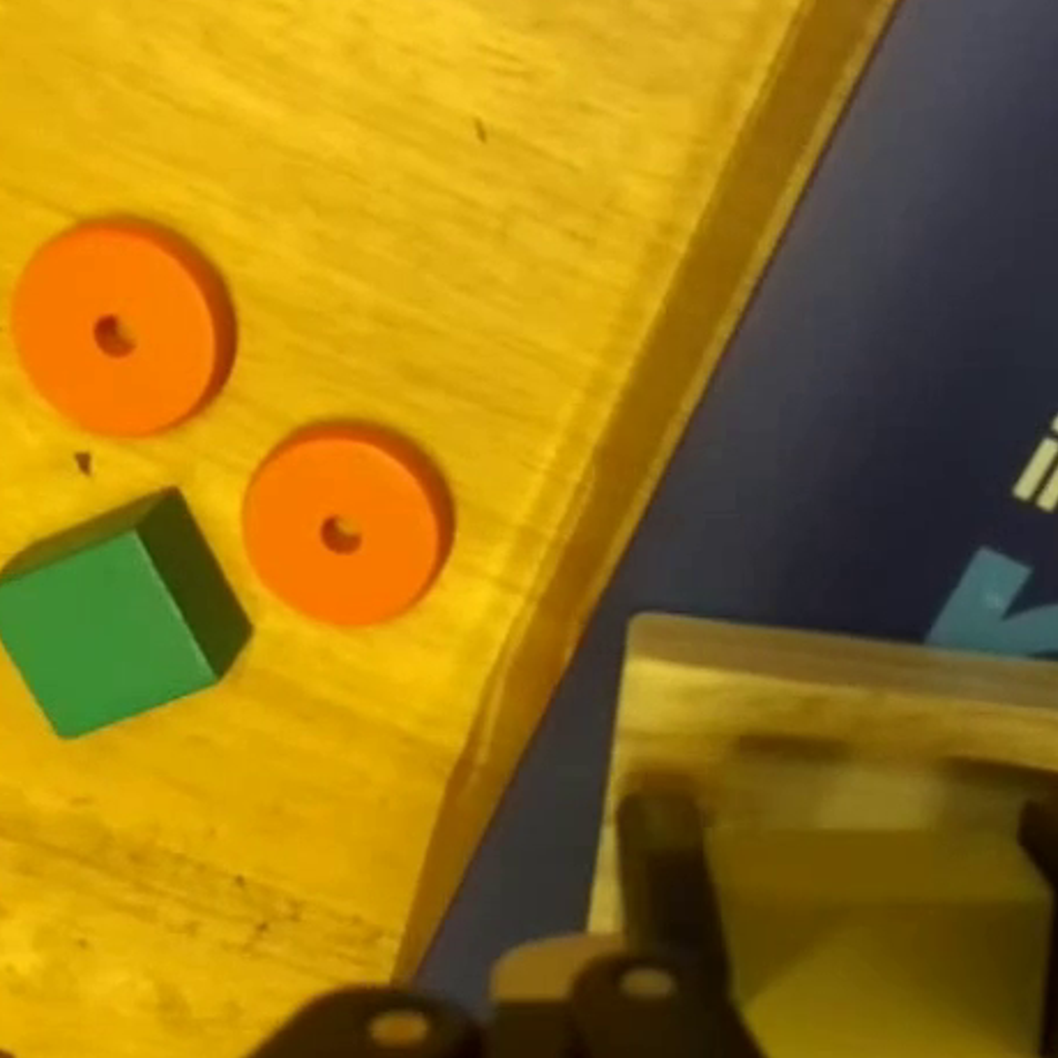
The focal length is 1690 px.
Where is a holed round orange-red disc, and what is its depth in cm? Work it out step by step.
Pixel: (121, 296)
Edge pixels: (96, 221), (149, 431)
Span in the image = sqrt((149 - 96)^2 + (431 - 221)^2) = 217 px
Real span: about 3.6 cm
Distance from the camera = focal length * real span / span in the image = 1690 * 3.6 / 217 = 28.0 cm
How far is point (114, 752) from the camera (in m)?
0.335
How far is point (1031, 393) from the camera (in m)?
0.167
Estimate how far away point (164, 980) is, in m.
0.358
